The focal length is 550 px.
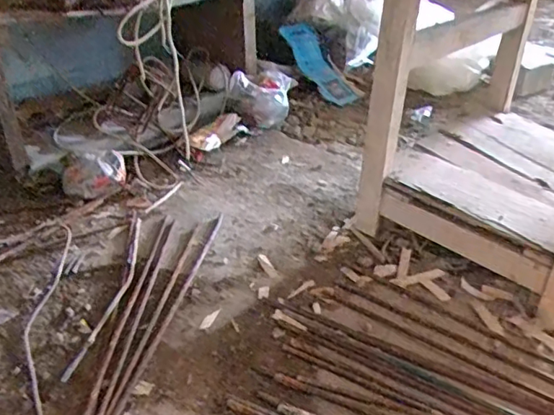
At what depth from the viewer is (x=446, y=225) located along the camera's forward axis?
1089 mm

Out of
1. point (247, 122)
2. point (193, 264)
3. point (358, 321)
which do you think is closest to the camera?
point (358, 321)

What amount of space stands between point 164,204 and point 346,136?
62.3 cm

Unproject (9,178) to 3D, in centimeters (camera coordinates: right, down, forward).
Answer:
(-63.9, -7.0, 131.2)

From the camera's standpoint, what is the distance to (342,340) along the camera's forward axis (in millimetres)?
932

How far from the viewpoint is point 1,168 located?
131.6cm

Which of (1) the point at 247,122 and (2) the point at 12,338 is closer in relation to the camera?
(2) the point at 12,338

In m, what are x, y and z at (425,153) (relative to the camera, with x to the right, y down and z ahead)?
(0.324, -0.119, 1.195)

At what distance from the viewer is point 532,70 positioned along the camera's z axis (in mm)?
1886

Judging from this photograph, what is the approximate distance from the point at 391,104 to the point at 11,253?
32.44 inches

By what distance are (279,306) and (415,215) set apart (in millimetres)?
346

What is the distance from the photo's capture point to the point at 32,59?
1.38 m

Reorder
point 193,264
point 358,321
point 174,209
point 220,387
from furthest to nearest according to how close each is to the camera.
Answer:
1. point 174,209
2. point 193,264
3. point 358,321
4. point 220,387

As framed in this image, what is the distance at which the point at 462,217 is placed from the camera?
1036 mm

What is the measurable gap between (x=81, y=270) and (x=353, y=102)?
1.10 m

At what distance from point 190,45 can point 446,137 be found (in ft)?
2.41

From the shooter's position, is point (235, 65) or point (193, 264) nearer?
point (193, 264)

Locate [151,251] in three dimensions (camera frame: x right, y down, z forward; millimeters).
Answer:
(-258, 92, 1133)

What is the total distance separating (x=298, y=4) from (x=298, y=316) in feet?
4.33

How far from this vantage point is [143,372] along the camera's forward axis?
876mm

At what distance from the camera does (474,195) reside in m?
1.05

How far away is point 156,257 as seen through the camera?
1116 mm
